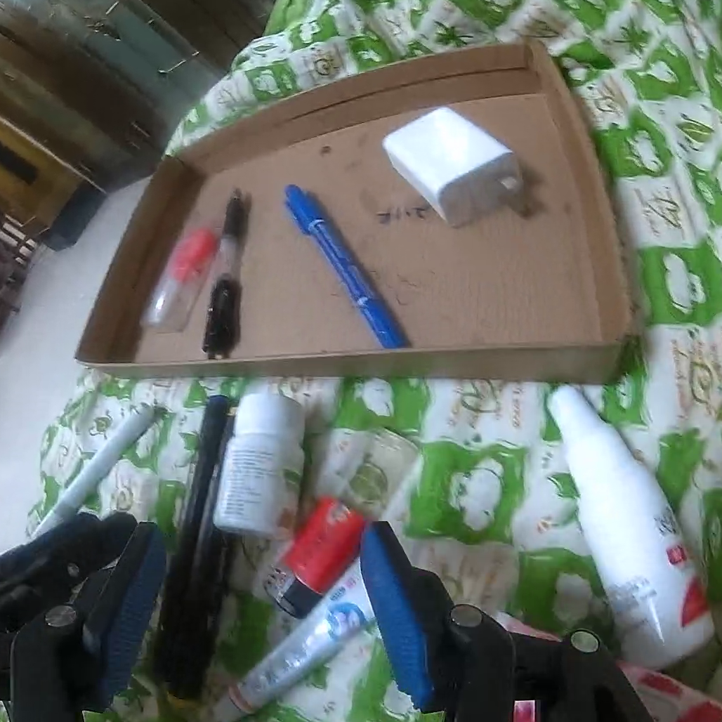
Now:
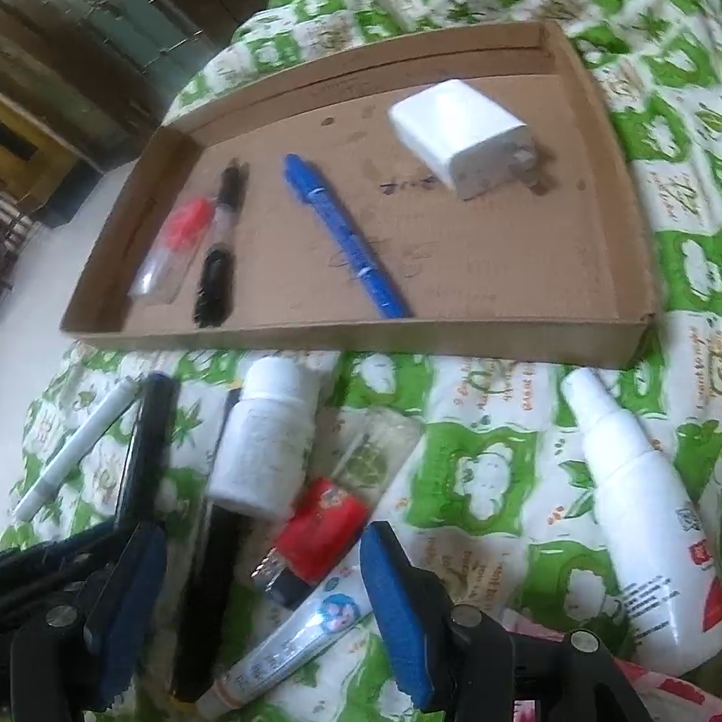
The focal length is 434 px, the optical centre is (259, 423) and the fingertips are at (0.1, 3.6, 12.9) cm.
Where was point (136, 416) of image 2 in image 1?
[152, 441]
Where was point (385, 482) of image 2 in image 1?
[385, 498]
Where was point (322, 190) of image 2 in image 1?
[322, 221]
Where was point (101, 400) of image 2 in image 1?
[117, 426]
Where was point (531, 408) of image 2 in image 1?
[519, 425]
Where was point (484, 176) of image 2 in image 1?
[474, 203]
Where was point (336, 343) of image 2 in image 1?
[337, 370]
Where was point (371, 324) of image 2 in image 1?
[369, 354]
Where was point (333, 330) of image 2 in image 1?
[333, 359]
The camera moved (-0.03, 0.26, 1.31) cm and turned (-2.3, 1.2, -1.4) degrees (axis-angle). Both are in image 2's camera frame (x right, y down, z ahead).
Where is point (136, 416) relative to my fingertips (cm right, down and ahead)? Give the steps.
In image 1: (152, 441)
Lens distortion: small
Without the rotation = (152, 441) rotated by (2.3, -1.2, 1.4) degrees = (142, 421)
Parallax in x = 142 − 136 = 6 px, too small to triangulate
Depth ≈ 21.5 cm
Right of the camera = (x − centre x) × depth / focal length = (136 − 259) × 21.5 / 434 = -6.1 cm
Down from the camera = (y − centre y) × depth / focal length = (416 − 423) × 21.5 / 434 = -0.3 cm
Offset = (right, down, depth) − fingertips = (-6.1, -0.3, 21.5) − (0.1, 3.6, 12.9) = (-6.2, -3.9, 8.6) cm
Between the fingers? no
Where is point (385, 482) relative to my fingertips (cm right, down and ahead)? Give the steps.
In image 1: (385, 498)
Lens distortion: too large to triangulate
Depth ≈ 14.8 cm
Right of the camera ≈ 4.5 cm
Down from the camera ≈ 2.1 cm
Offset = (right, down, depth) − fingertips = (4.5, 2.1, 14.8) − (0.1, 3.6, 12.9) = (4.4, -1.5, 1.9) cm
Between the fingers? no
